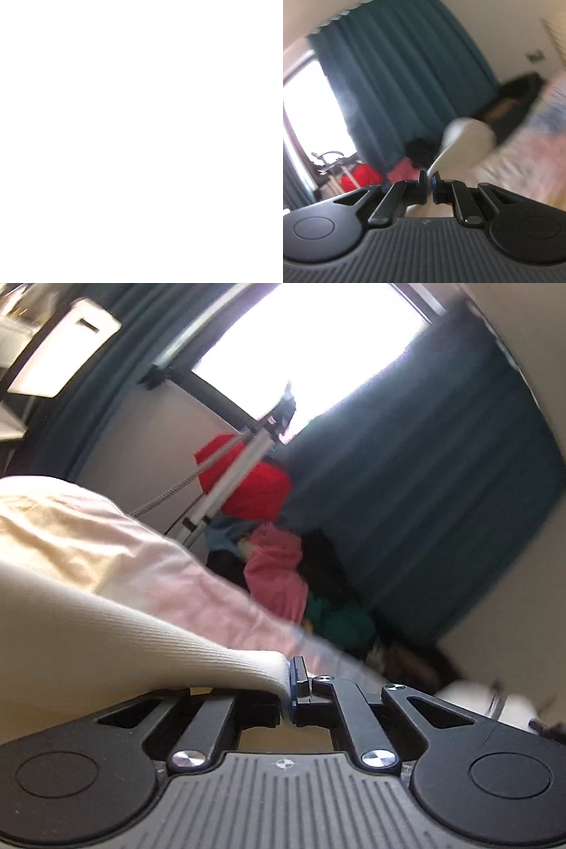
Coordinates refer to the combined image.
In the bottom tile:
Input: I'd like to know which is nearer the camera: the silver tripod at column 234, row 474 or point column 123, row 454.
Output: The silver tripod at column 234, row 474
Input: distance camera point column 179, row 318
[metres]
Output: 1.156 m
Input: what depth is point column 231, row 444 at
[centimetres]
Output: 109.9 cm
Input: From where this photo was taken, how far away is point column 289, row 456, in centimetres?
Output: 144.2 cm
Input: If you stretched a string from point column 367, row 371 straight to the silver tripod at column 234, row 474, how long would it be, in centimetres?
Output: 95.8 cm
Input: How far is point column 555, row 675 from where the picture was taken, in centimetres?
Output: 111.0 cm
